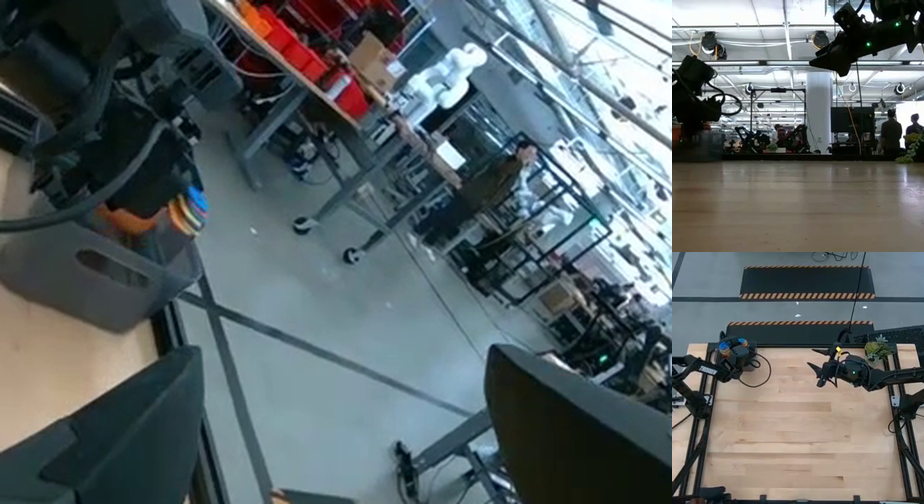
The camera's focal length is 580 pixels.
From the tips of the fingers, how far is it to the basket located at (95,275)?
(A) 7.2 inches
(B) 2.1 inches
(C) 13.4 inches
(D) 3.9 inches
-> C
